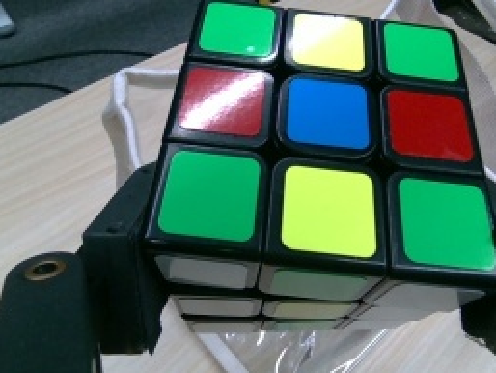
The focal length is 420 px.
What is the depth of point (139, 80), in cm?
17.1
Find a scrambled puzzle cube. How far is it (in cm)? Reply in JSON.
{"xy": [319, 229], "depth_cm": 6.7}
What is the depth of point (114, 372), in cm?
28.1
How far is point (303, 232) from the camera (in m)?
0.07
